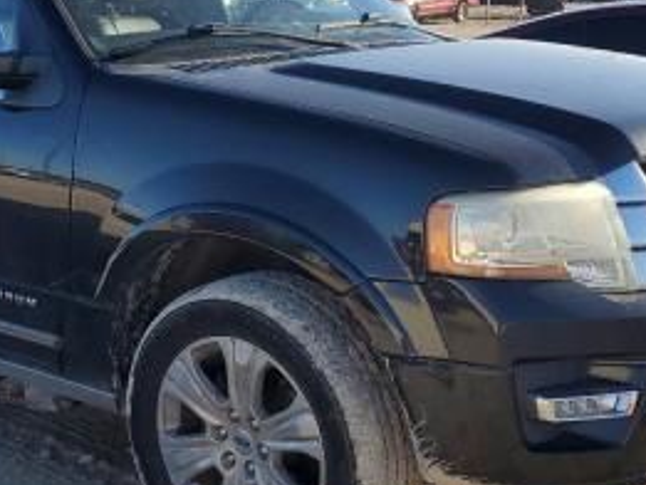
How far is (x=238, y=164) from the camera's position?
3.31m

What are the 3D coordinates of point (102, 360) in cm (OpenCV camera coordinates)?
(-66, 35, 373)

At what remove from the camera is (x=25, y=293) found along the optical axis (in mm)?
3868

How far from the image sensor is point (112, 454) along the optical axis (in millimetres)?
4396

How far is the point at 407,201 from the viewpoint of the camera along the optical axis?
306 cm

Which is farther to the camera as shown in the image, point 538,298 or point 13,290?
point 13,290

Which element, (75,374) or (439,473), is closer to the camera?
(439,473)

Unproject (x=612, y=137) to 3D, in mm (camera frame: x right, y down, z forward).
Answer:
(709, -259, 3180)

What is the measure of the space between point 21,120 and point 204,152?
2.41 feet

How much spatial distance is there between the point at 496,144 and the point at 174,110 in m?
0.92

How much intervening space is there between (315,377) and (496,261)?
0.54m

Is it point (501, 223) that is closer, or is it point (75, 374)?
point (501, 223)

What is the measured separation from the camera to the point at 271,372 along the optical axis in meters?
3.34

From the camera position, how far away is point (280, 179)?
10.6 feet

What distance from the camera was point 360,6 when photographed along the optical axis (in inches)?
185

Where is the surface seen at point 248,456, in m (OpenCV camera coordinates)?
(-0.20, 0.58, 3.38)

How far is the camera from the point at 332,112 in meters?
3.29

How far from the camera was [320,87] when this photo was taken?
3.51m

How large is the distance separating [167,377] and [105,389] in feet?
1.17

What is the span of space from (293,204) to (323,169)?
0.38 feet

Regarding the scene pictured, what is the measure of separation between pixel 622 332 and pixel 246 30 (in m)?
1.75
